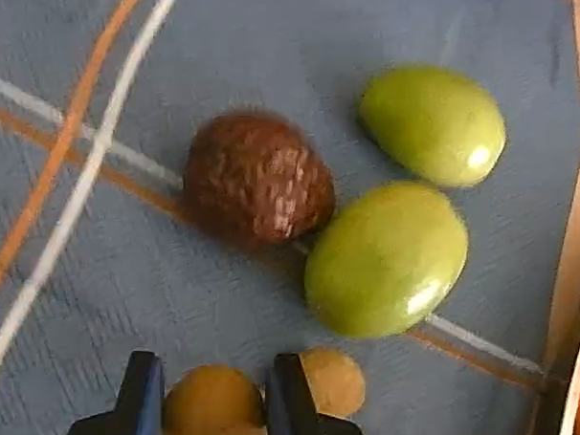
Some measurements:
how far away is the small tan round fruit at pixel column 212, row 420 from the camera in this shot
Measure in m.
Its depth is about 0.120 meters.
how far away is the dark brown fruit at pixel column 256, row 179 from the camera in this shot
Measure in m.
Its depth is about 0.143 meters.
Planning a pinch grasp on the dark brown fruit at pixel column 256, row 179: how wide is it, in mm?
36 millimeters wide.
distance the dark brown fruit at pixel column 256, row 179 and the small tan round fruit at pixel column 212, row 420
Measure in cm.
Roughly 5.8 centimeters in a straight line.
